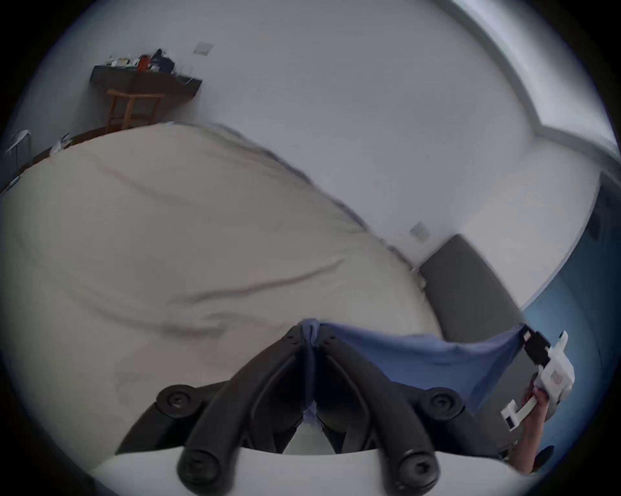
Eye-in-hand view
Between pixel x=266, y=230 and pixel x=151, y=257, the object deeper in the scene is pixel x=266, y=230.
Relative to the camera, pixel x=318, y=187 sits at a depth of 118 cm.
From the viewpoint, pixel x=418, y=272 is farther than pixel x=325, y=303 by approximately 80 cm.
